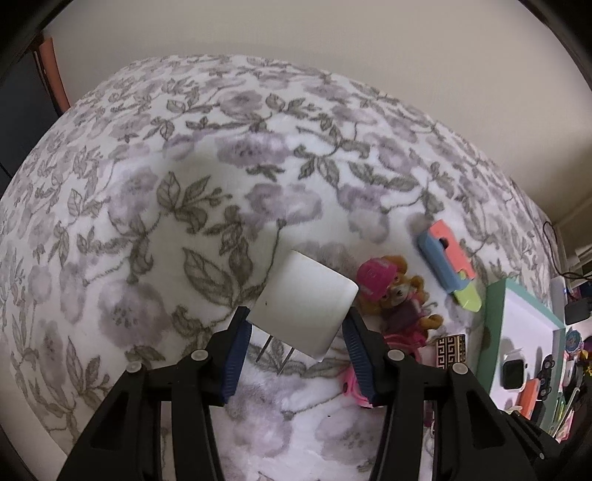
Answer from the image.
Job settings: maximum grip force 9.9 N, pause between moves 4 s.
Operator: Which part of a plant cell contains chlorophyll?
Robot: The chloroplasts
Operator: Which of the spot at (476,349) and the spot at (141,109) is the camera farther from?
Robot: The spot at (141,109)
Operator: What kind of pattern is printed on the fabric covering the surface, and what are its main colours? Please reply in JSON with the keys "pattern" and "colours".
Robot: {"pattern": "flowers and leaves", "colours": ["white", "grey", "pale purple"]}
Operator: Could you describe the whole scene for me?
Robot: A pale fabric with grey and purplish flowers is spread out in front of a plain, light wall. Two dark gripper fingers hold a white block-shaped object with two thin metal prongs over it. To the right are a plush toy with pink parts, a blue, red and green item, and a green-edged white container holding small things.
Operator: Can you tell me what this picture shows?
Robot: A black robotic gripper holds a white, block-like object above a floral cloth, with a few colourful items lying nearby.
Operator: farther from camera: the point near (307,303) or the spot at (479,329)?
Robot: The spot at (479,329)
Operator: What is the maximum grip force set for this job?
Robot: 9.9 N
